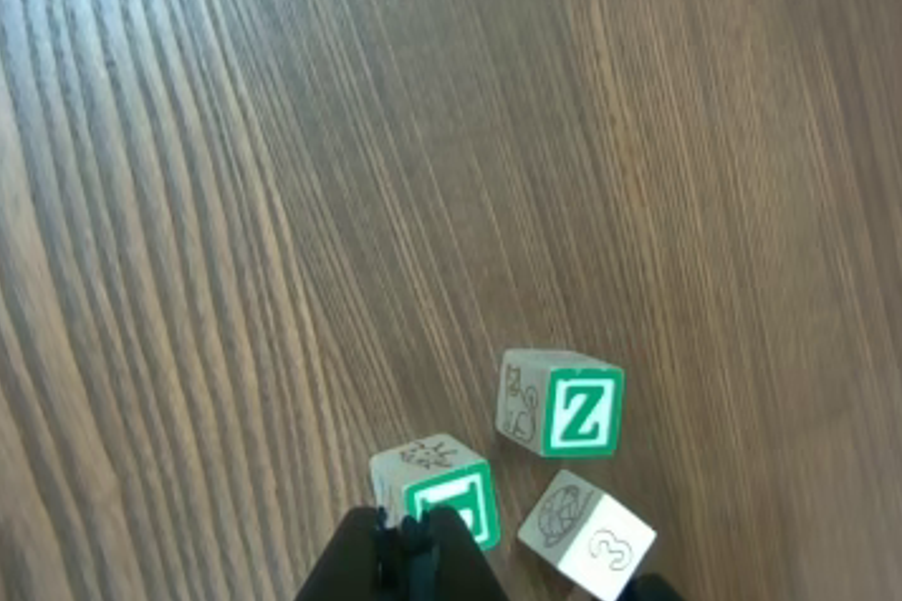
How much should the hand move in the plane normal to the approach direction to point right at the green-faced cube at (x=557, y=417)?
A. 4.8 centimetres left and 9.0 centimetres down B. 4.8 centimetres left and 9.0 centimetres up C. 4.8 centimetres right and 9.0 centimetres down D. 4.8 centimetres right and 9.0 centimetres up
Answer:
C.
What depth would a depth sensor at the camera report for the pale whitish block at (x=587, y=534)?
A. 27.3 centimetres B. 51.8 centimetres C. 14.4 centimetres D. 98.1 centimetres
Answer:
A.
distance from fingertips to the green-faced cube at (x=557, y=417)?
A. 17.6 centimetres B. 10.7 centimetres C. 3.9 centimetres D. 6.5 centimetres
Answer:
A.
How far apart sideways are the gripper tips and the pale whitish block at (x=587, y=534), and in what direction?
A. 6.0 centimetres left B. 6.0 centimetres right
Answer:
B.
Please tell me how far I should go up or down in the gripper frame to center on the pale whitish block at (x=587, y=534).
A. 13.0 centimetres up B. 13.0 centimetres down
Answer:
B.
